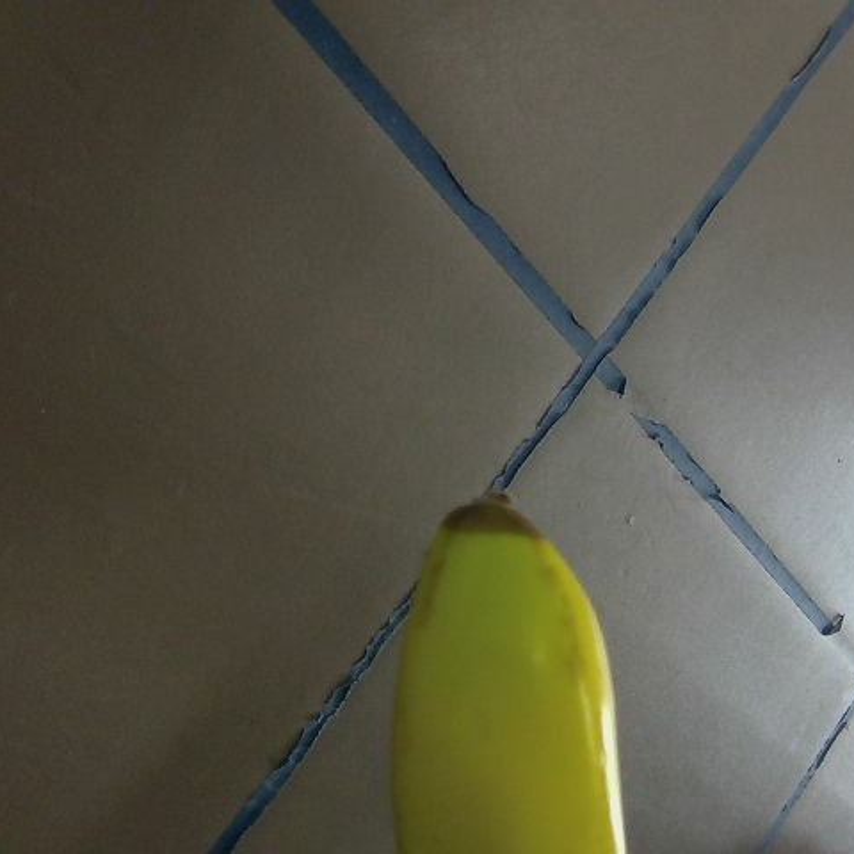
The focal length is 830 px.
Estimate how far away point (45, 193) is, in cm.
23.2
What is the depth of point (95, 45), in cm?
22.9
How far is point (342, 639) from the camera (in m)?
0.33
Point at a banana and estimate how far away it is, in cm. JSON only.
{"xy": [504, 748], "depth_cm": 14.0}
